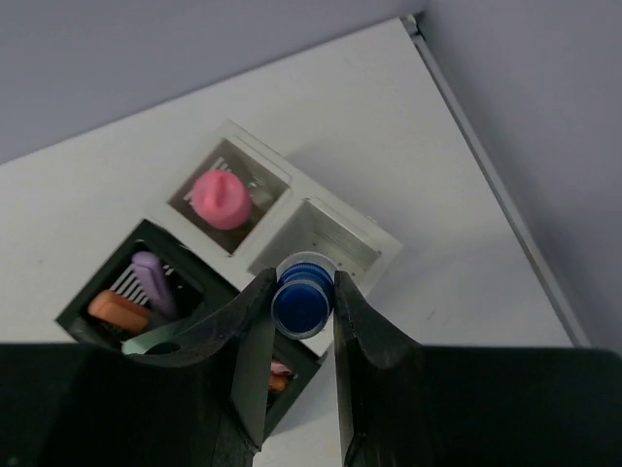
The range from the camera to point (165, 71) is 454 millimetres.
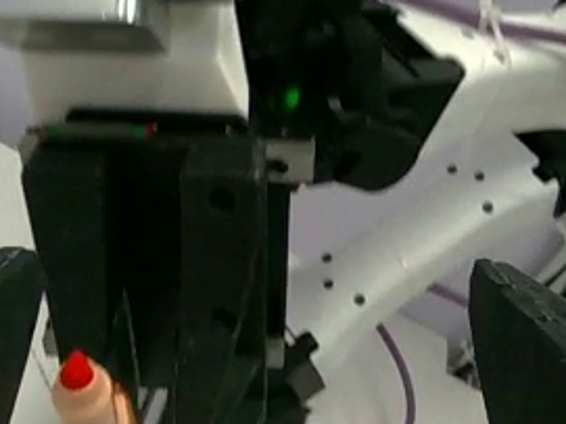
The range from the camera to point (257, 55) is 279 millimetres.
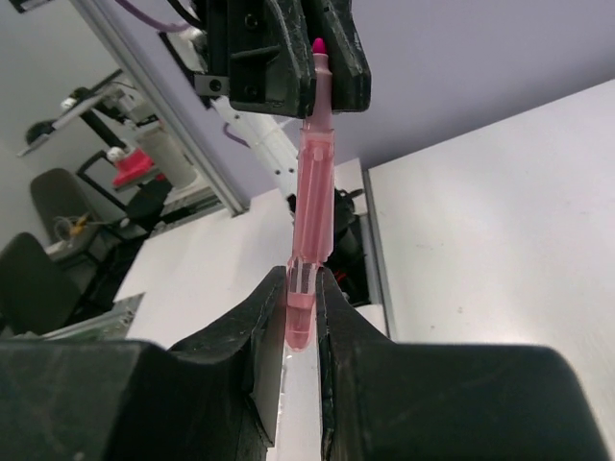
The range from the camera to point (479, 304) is 461 millimetres.
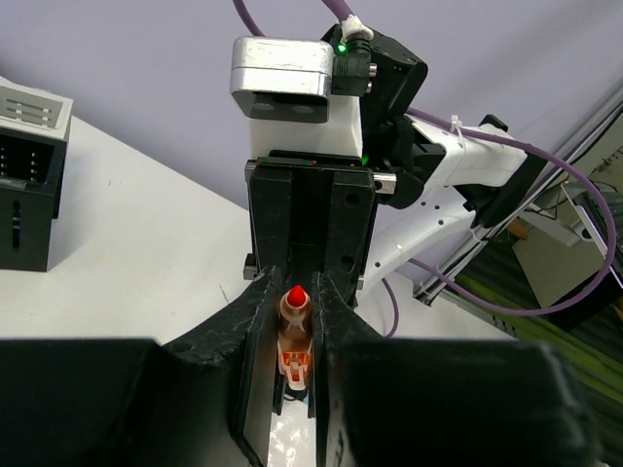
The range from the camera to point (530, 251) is 3505 millimetres.
